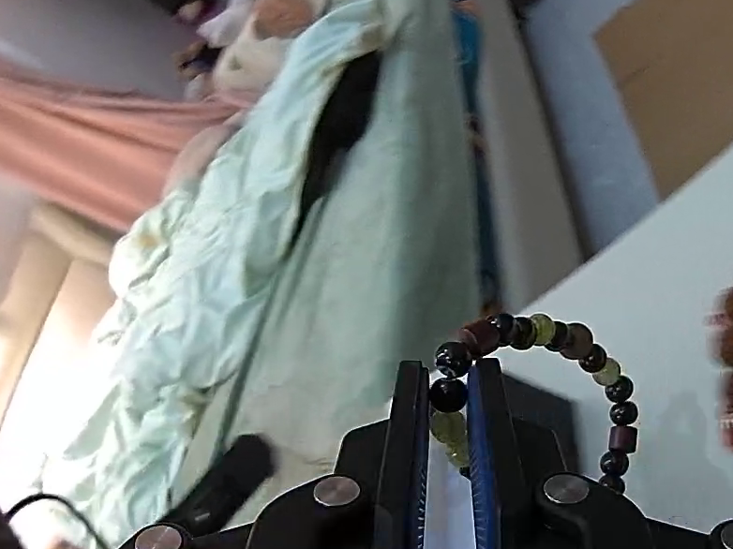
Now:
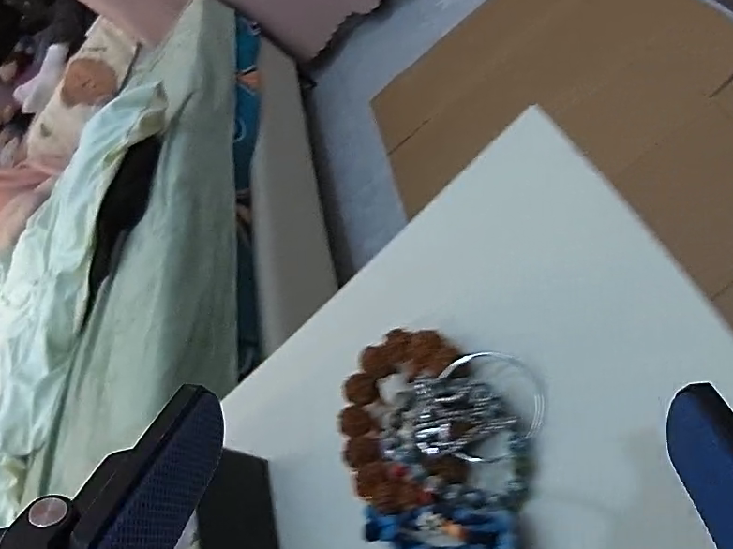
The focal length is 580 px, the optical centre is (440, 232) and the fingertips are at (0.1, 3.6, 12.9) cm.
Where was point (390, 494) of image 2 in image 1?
out of view
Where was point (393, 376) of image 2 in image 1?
out of view
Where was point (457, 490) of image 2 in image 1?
out of view
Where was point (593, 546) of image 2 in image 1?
out of view
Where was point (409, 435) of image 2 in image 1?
out of view
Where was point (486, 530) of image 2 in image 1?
out of view
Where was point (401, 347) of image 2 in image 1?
out of view
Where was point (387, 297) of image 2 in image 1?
[731, 207]
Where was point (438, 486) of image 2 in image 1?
out of view
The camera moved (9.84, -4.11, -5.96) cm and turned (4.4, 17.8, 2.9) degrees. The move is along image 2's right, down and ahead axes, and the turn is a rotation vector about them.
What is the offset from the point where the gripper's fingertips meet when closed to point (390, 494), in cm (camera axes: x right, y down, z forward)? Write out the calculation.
Same point in image 1: out of view, so can't triangulate
Estimated depth ≈ 25.3 cm
Right of the camera ≈ -2.4 cm
Down from the camera ≈ 12.4 cm
From the fingertips = (right, down, depth) − fingertips = (-2.4, 12.4, 25.3) − (0.1, 3.6, 12.9) = (-2.5, 8.8, 12.4) cm
If I closed now, would that point be between the fingertips? no
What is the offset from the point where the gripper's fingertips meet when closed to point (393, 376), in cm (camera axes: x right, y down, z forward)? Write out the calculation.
Same point in image 1: out of view, so can't triangulate
Estimated depth ≈ 29.3 cm
Right of the camera ≈ -2.5 cm
Down from the camera ≈ 7.4 cm
From the fingertips = (right, down, depth) − fingertips = (-2.5, 7.4, 29.3) − (0.1, 3.6, 12.9) = (-2.6, 3.8, 16.4) cm
If I closed now, would that point be between the fingertips? no
